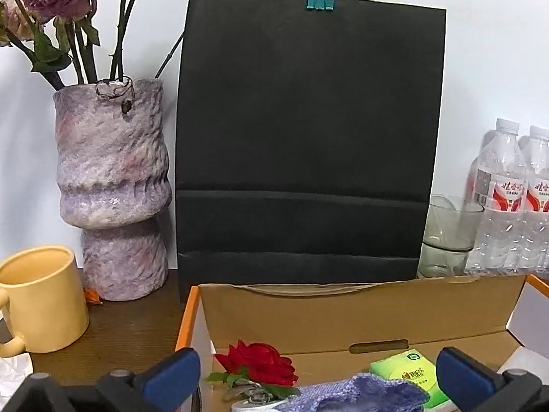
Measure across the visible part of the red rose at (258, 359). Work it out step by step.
Actual size ≈ 2.6 cm
Edges: (251, 380), (264, 343)
Size in pixels = √((264 − 251)² + (380 − 343)²) = 39 px
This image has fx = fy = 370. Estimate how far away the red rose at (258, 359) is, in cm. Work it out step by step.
Distance = focal length × actual size / size in pixels = 370 × 2.6 / 39 = 24.7 cm
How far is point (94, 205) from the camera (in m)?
0.318
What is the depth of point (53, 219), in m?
0.436
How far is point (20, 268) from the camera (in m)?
0.300
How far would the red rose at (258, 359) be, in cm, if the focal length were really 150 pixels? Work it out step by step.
Distance = focal length × actual size / size in pixels = 150 × 2.6 / 39 = 10.0 cm
